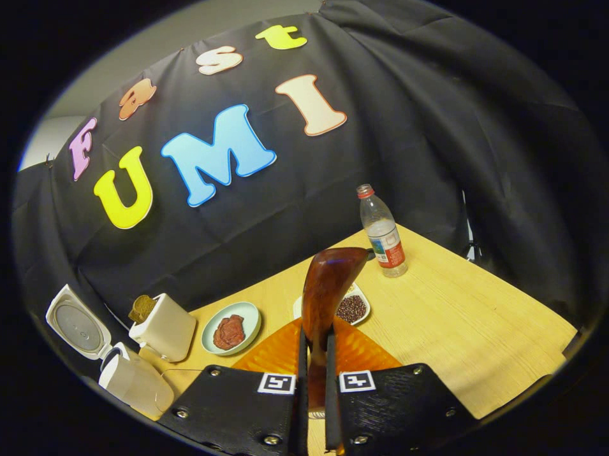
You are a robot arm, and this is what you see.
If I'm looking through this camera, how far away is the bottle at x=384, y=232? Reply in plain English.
0.345 meters or so.

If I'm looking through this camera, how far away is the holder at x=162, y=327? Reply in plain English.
0.396 meters or so.

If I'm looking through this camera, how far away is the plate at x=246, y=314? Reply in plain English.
0.489 meters or so.

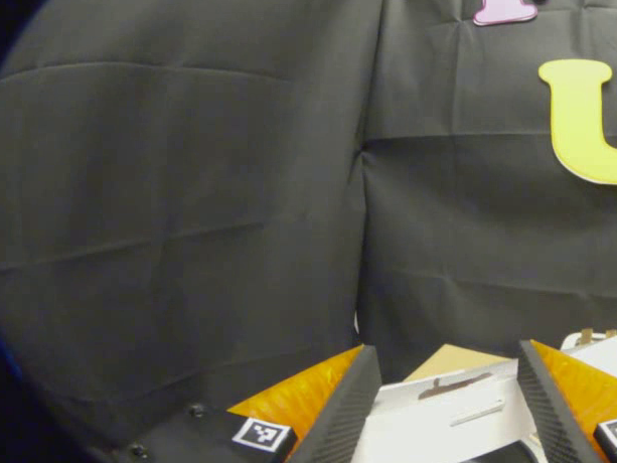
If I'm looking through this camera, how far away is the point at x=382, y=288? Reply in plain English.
0.917 meters or so.

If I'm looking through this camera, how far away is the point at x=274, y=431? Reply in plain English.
0.081 meters or so.

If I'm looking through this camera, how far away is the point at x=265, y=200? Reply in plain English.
0.813 meters or so.

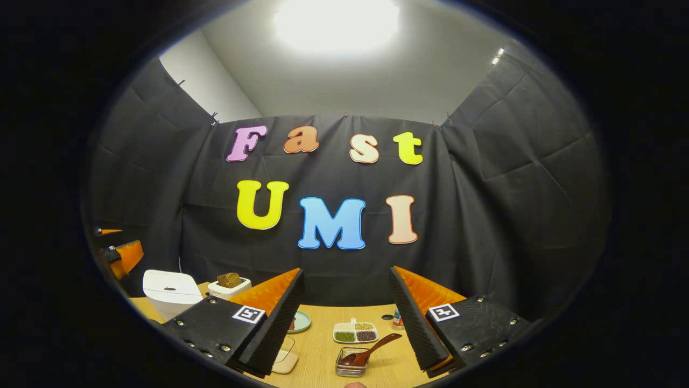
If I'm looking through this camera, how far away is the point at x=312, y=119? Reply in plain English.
1.148 meters or so.

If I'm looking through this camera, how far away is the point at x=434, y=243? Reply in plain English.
0.834 meters or so.

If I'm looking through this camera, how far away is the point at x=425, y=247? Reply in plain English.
0.864 meters or so.

